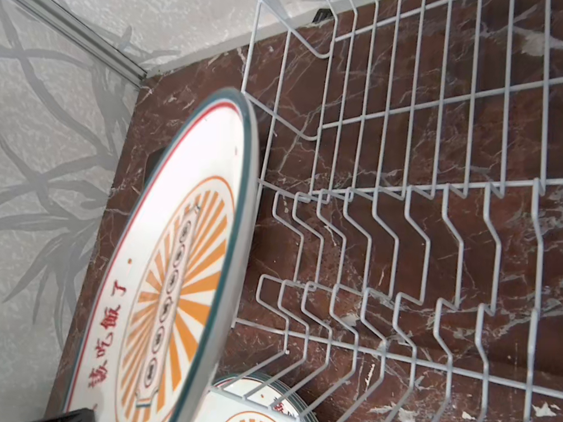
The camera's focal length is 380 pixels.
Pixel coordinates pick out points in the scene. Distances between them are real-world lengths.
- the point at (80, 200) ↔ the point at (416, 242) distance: 66cm.
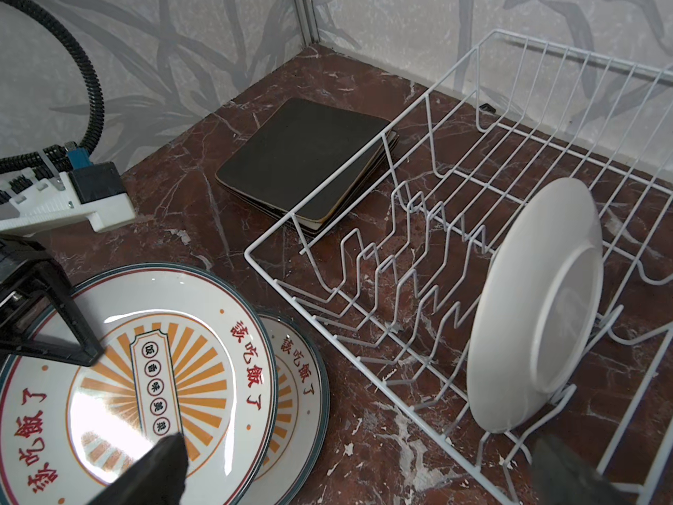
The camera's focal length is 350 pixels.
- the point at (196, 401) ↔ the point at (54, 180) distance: 19cm.
